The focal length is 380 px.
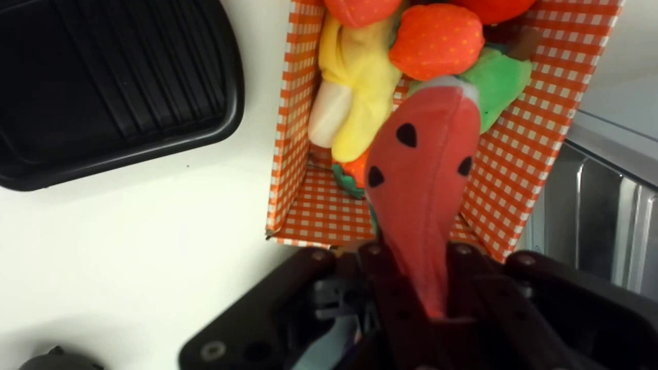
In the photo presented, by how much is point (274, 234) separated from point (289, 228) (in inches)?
0.49

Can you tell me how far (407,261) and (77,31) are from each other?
0.315 meters

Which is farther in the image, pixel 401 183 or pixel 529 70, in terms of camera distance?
pixel 529 70

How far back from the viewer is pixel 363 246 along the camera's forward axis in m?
0.129

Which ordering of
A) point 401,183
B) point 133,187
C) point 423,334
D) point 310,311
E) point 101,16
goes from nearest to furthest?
point 423,334 < point 310,311 < point 401,183 < point 101,16 < point 133,187

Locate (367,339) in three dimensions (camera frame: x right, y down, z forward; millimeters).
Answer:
(9, 37, 90)

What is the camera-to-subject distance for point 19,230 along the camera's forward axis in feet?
1.235

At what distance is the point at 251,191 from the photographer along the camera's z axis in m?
0.360

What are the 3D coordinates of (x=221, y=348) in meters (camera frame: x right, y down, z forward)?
(-0.024, 0.037, 0.085)

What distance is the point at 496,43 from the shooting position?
0.820 feet

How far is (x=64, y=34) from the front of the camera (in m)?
0.298

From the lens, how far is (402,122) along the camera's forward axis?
0.492 feet

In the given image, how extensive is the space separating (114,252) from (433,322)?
0.384 metres

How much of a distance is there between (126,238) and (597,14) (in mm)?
420

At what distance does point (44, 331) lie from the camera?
0.433 metres

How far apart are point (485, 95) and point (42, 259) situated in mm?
445

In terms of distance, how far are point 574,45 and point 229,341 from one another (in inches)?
9.88

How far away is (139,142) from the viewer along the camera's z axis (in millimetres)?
323

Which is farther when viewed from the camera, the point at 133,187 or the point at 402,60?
the point at 133,187

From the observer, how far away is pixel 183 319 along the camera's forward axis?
428mm

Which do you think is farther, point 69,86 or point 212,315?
point 212,315

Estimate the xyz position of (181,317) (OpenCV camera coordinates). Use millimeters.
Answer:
(-166, 150, 427)

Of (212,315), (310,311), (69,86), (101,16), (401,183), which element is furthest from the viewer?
(212,315)
